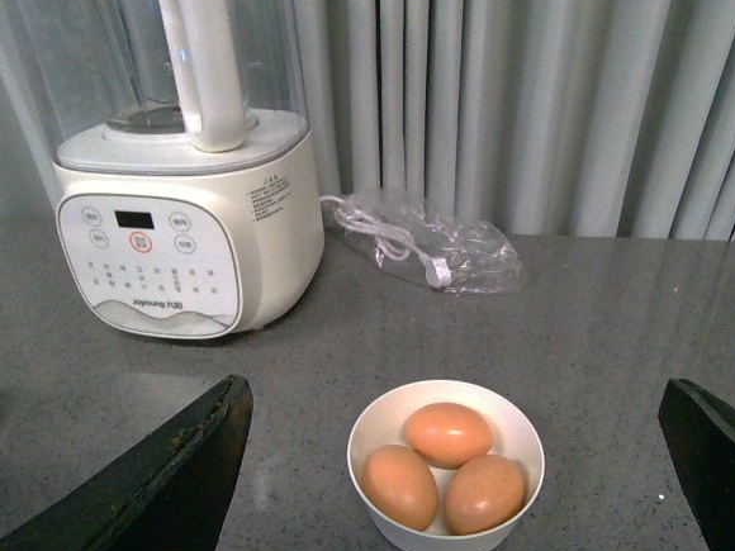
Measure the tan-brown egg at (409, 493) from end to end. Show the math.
Actual size ≈ 5.3 cm
Opposite edges: (370, 455), (434, 518)
Apparent size = √((434 − 370)² + (518 − 455)²) = 90 px
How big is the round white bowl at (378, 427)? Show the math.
Actual size ≈ 11.6 cm
Opposite edges: (377, 399), (510, 531)
Apparent size = √((510 − 377)² + (531 − 399)²) = 187 px
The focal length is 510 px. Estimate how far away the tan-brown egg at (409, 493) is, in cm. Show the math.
Depth = focal length × actual size ÷ apparent size = 510 × 5.3 ÷ 90 = 30.0 cm
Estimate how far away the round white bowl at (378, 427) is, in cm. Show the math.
Depth = focal length × actual size ÷ apparent size = 510 × 11.6 ÷ 187 = 31.6 cm
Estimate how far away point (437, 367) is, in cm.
44.0
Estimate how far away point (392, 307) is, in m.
0.521
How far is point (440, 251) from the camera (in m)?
0.554
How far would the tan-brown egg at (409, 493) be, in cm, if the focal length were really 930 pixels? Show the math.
Depth = focal length × actual size ÷ apparent size = 930 × 5.3 ÷ 90 = 54.8 cm
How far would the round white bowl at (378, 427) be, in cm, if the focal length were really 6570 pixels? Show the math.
Depth = focal length × actual size ÷ apparent size = 6570 × 11.6 ÷ 187 = 407.6 cm
